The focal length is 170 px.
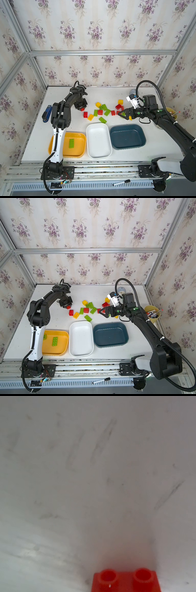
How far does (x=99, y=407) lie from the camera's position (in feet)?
0.235

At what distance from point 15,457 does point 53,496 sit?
0.067 feet

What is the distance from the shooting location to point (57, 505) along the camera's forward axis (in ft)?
0.274

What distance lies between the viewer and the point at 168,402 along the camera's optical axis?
0.225 ft

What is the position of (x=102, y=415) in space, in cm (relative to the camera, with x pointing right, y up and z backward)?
(0.3, 2.8, -7.2)

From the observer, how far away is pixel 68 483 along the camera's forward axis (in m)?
0.080

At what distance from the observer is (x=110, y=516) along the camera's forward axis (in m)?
0.083

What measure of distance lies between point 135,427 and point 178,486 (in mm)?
31

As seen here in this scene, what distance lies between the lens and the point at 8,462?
8.0 cm

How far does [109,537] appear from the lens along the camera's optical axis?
3.39 inches

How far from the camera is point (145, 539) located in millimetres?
85

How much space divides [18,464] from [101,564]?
0.193ft

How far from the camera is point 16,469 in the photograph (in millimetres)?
81

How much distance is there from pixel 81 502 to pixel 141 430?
0.039 meters

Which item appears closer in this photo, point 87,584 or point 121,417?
point 121,417

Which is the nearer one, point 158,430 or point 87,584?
point 158,430

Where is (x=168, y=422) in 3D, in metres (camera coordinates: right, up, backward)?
(0.029, 0.028, -0.070)

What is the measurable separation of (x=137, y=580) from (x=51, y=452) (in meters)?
0.064

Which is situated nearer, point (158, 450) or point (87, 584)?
point (158, 450)

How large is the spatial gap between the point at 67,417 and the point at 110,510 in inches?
1.58

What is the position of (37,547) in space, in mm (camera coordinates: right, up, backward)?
(-29, -25, -90)
